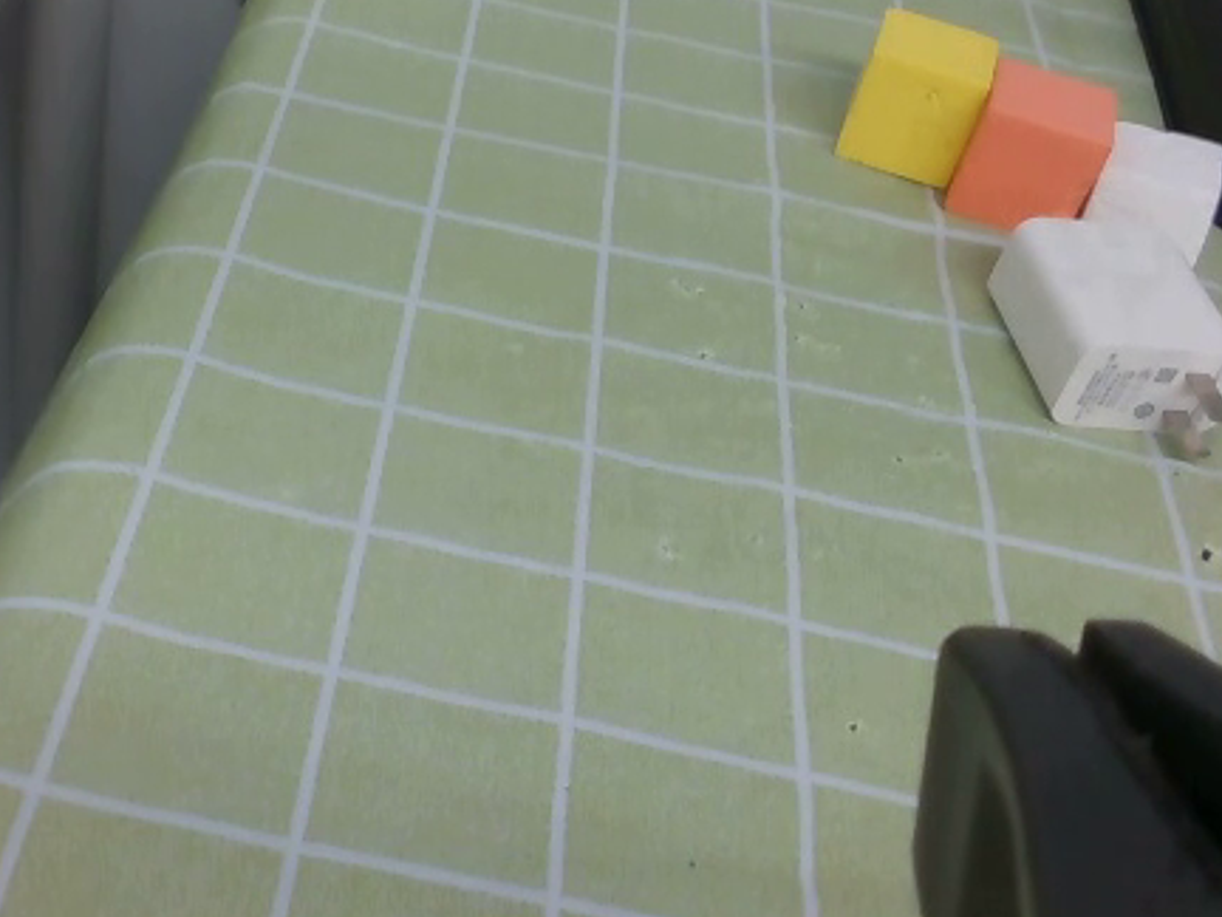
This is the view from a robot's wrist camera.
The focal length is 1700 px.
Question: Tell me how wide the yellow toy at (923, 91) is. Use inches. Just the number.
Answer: 1.3

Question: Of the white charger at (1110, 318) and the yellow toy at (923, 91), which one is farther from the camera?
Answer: yellow toy

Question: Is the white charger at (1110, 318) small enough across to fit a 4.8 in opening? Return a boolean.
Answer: True

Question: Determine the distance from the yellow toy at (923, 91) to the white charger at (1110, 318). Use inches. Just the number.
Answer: 3.8

